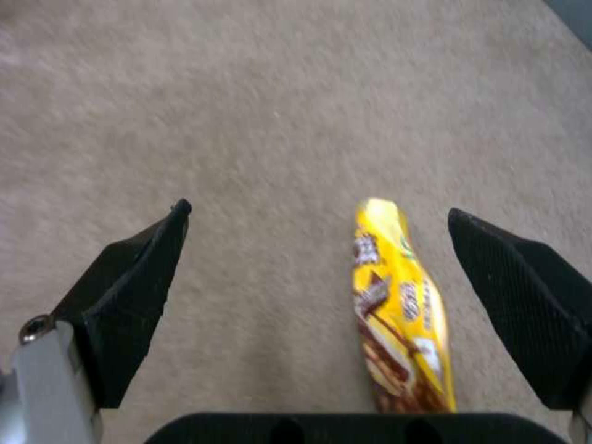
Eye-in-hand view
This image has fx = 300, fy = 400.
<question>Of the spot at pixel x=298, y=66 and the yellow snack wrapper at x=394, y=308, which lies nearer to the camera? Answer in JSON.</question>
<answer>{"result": "yellow snack wrapper at x=394, y=308"}</answer>
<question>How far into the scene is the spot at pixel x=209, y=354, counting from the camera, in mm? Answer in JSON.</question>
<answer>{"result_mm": 224}</answer>
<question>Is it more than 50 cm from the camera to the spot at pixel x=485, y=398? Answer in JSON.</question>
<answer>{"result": false}</answer>
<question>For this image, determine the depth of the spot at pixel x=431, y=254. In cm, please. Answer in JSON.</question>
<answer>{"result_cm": 27.8}</answer>
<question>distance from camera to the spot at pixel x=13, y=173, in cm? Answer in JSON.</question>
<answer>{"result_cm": 28.2}</answer>
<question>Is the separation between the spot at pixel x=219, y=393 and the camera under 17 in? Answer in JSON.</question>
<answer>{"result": true}</answer>
